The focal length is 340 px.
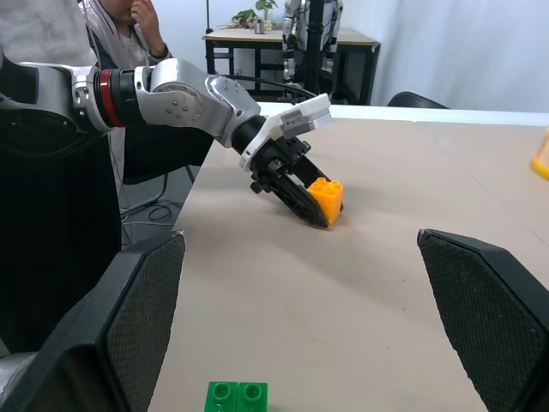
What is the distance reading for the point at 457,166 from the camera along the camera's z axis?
0.494 m

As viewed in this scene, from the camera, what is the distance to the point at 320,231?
34.1cm

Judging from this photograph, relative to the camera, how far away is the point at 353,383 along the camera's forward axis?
8.00 inches

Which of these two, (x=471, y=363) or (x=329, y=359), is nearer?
(x=471, y=363)

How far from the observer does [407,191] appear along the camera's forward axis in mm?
416

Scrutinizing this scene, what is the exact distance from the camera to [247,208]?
37.6 centimetres

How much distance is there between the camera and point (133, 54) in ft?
3.362

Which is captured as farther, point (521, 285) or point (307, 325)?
point (307, 325)

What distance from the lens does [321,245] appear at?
1.053 feet

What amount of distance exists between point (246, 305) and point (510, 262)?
20.4 centimetres

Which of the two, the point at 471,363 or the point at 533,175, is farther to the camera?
the point at 533,175

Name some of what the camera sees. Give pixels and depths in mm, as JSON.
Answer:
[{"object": "person", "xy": [129, 26], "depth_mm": 998}]

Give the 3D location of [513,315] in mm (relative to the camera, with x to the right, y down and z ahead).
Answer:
(46, 21, 64)

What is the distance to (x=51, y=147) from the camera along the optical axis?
1.071 feet

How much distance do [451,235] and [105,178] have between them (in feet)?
2.642

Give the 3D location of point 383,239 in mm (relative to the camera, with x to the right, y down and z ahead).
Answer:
(109, 34, 331)

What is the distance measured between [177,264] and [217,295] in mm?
180

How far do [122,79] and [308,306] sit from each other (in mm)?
274
